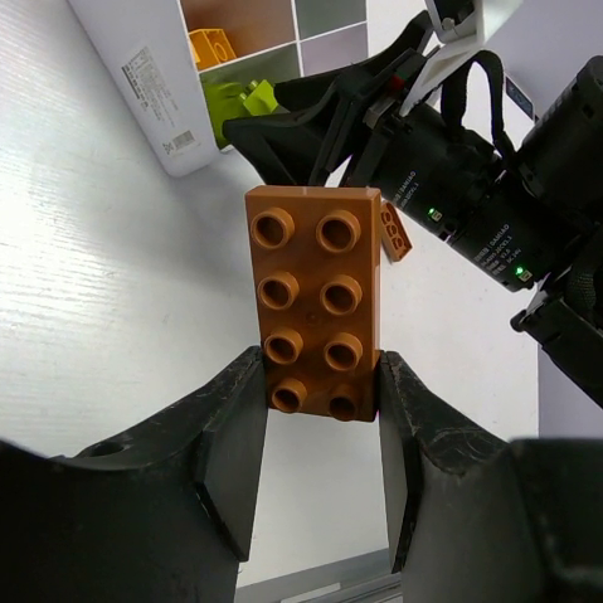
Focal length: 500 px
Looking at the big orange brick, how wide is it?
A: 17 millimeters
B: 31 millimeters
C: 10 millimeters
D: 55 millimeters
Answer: B
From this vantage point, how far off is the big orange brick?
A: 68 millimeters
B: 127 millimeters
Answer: B
